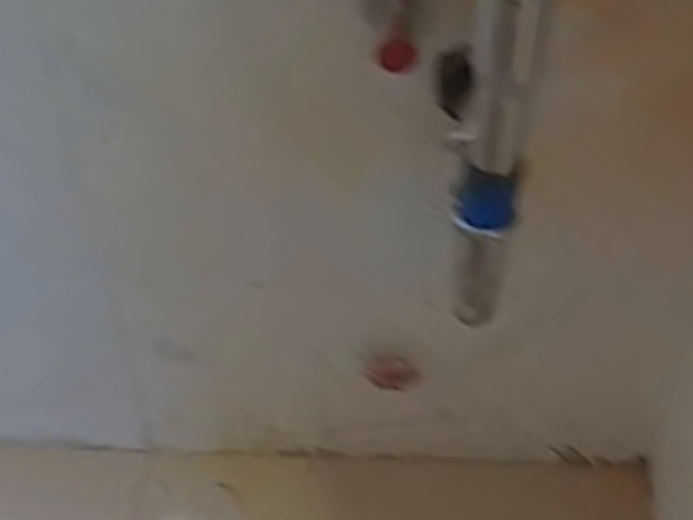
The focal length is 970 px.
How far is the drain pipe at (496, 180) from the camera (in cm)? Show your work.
Opposite edges: (517, 0), (471, 327)
Actual span ≈ 20.1 cm
Span in the image = √((517 - 471)² + (327 - 0)²) = 330 px
Depth = focal length · actual span / span in the image = 970 · 20.1 / 330 = 59.1 cm
